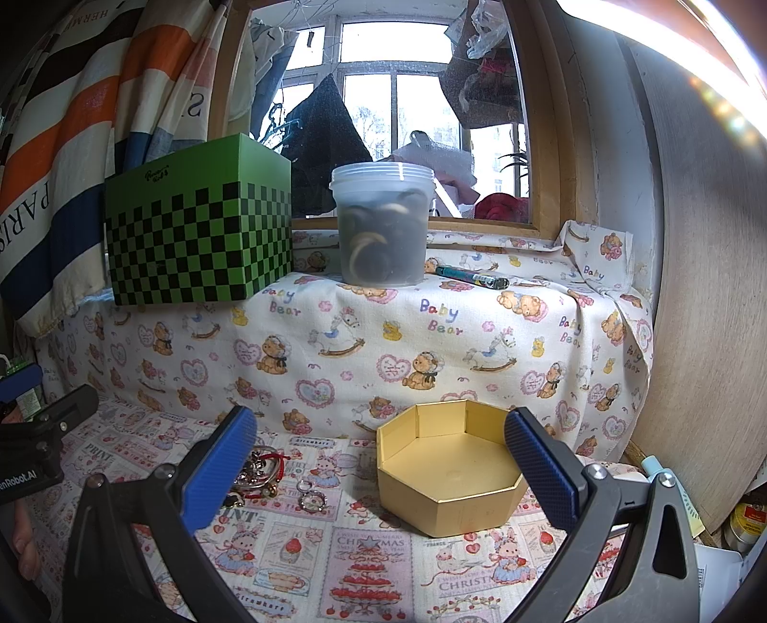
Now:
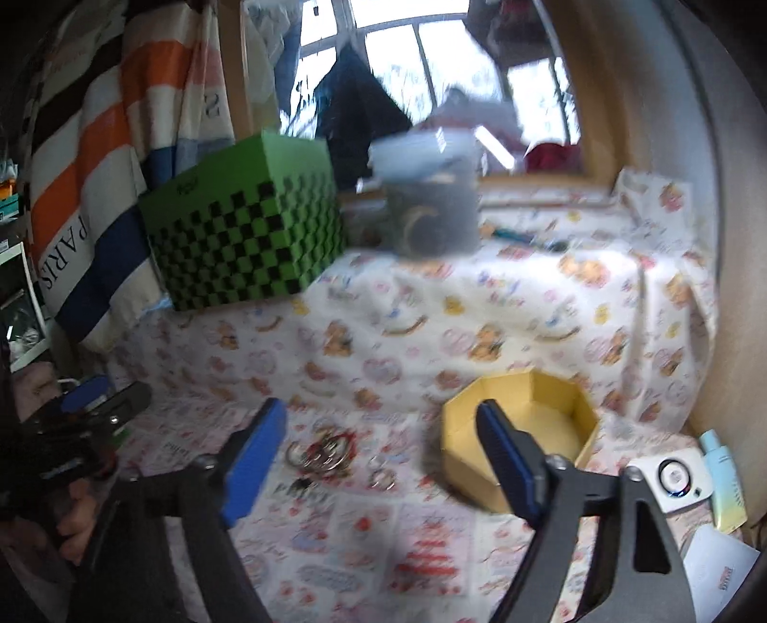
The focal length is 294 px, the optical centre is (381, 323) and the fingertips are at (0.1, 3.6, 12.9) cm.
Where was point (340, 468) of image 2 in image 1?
[267, 488]
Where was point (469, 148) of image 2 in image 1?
[426, 181]
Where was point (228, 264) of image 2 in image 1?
[178, 261]
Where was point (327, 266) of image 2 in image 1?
[271, 281]
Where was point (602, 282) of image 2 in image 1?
[540, 317]
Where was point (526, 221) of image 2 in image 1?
[468, 261]
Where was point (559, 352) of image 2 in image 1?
[494, 384]
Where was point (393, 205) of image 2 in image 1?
[345, 229]
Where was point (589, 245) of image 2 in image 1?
[529, 284]
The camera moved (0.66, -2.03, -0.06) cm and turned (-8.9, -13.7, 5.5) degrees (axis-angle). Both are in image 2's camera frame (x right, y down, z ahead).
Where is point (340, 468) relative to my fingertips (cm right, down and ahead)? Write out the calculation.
Match in image 1: (267, 488)
Lens distortion: too large to triangulate
Depth ≈ 23.2 cm
Right of the camera ≈ -3.5 cm
Down from the camera ≈ 12.6 cm
From the fingertips = (right, down, depth) − fingertips = (-3.5, 12.6, 23.2) − (0.1, 3.6, 12.9) = (-3.6, 9.0, 10.3) cm
Between the fingers? no
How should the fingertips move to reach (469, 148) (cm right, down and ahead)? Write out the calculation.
Match in image 1: (426, 181)
Lens distortion: too large to triangulate
Depth ≈ 19.4 cm
Right of the camera ≈ 6.9 cm
Down from the camera ≈ -13.8 cm
From the fingertips = (right, down, depth) − fingertips = (6.9, -13.8, 19.4) − (0.1, 3.6, 12.9) = (6.8, -17.4, 6.5) cm
Between the fingers? no
